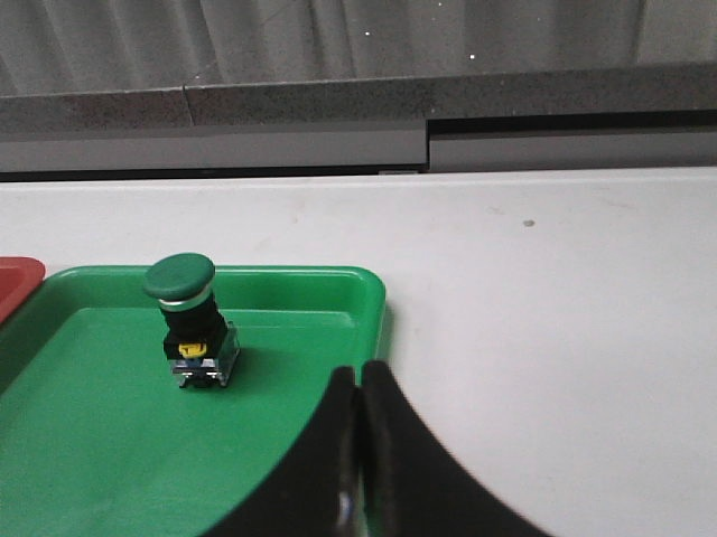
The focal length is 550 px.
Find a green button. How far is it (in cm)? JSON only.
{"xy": [177, 276], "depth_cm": 29.6}
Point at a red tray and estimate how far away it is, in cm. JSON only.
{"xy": [20, 273], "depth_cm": 40.9}
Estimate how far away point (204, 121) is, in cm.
52.8
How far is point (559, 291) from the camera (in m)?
0.377
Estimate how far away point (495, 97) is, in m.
0.476
